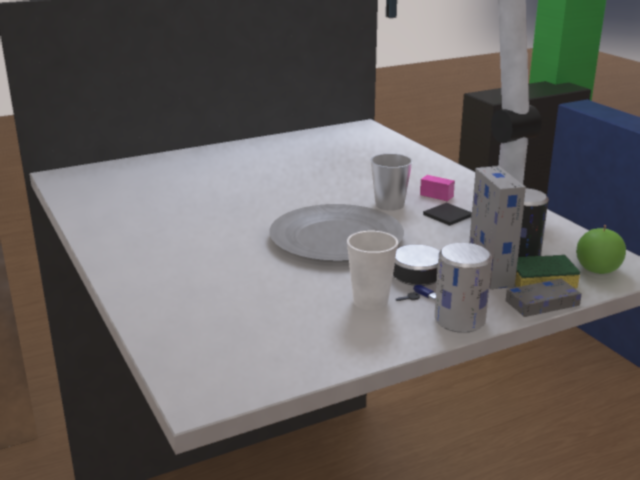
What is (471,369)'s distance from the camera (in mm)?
2657

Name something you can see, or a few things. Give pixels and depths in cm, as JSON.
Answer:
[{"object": "box", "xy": [543, 297], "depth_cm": 119.8}, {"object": "cup", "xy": [390, 180], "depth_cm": 151.2}]

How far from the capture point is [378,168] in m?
1.51

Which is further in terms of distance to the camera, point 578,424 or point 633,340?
point 633,340

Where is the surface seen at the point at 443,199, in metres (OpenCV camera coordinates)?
(0.242, -0.079, 1.589)

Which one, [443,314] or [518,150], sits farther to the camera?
[518,150]

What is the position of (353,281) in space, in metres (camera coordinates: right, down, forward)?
(0.050, 0.061, 1.200)

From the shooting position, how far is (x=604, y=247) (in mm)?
1271

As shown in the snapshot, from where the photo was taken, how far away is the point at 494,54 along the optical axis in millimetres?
6854

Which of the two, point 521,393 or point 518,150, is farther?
point 521,393

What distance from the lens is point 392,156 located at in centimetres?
156.7

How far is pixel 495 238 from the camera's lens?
122.6cm

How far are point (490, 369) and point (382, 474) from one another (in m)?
0.63

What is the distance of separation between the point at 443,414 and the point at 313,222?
46.23 inches

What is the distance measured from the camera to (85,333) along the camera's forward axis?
193.7 cm

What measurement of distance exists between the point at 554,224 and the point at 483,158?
1.68 metres

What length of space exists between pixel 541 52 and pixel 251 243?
7.500 feet

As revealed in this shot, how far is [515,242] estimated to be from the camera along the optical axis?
1237 mm
